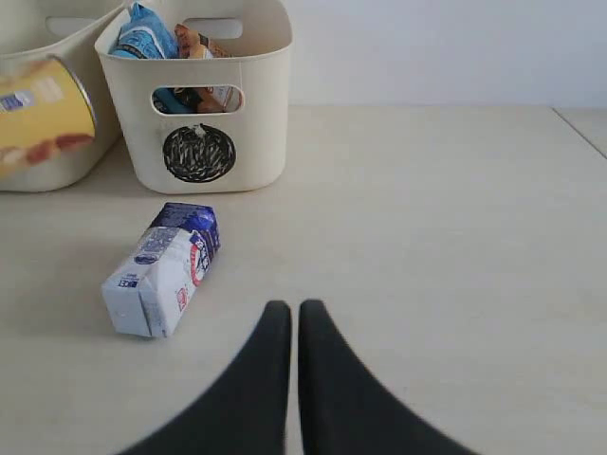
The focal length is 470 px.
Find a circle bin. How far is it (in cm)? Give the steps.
Position in the image: (251, 133)
Endpoints: (113, 96), (287, 96)
Span in pixels = 287 - 113 = 174 px
True span ≈ 15.7 cm
Depth = focal length * true span / span in pixels = 470 * 15.7 / 174 = 42.4 cm
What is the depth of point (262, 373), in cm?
8.1
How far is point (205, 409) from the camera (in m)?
0.070
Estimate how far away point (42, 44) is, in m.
0.607
